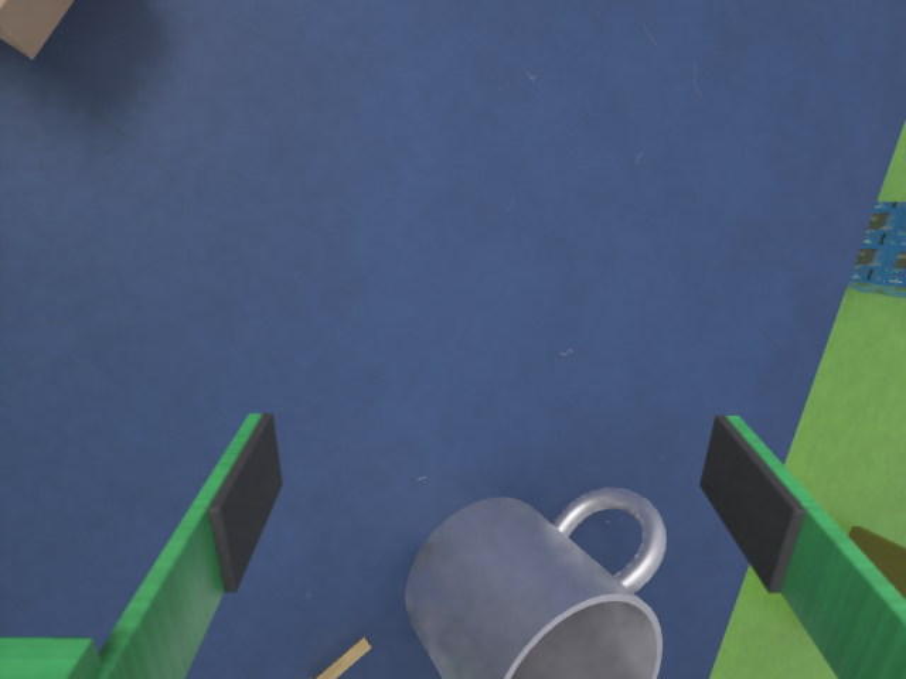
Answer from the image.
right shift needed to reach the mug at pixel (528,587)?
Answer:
Yes.
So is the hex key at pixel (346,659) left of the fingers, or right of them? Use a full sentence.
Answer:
The side of the gripper that the hex key at pixel (346,659) is on is the left.
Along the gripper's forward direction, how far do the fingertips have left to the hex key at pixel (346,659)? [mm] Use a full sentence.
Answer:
Counting only the direction the gripper points, the hex key at pixel (346,659) is ahead of the jaw tips by 71 millimetres.
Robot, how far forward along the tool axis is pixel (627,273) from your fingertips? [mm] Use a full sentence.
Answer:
The forward distance from the fingertips along the gripper's axis to pixel (627,273) is 170 millimetres.
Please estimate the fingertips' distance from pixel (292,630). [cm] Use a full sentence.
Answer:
Right now, pixel (292,630) is 17.6 centimetres from the gripper tips.
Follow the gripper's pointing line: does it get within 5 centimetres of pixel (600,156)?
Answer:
No.
